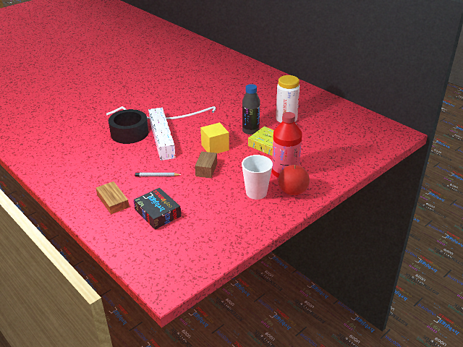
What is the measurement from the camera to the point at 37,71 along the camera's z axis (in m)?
1.840

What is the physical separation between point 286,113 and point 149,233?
424 mm

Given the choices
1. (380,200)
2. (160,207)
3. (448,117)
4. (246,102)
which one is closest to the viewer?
(160,207)

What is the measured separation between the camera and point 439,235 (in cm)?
240.6

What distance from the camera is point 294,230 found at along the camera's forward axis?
3.960 feet

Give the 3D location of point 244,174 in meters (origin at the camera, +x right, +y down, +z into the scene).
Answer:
(0.031, 0.002, 1.240)

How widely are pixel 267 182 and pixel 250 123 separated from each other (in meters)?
0.282

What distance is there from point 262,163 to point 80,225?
44.0cm

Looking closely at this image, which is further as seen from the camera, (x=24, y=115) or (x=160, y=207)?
(x=24, y=115)

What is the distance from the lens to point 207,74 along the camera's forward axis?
5.932 ft

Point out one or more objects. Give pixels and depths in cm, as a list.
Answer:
- bottle (286, 144): 127.4 cm
- block (215, 138): 139.9 cm

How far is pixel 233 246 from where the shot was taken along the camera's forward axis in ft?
3.771

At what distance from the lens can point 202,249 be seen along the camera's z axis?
114.2cm

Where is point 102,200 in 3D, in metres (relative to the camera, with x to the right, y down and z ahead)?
(-0.303, 0.064, 1.263)

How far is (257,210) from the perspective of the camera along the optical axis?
1.242 meters

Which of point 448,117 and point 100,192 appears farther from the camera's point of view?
point 448,117

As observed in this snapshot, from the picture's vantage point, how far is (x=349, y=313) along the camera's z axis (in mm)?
2065

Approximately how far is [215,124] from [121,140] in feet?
0.852
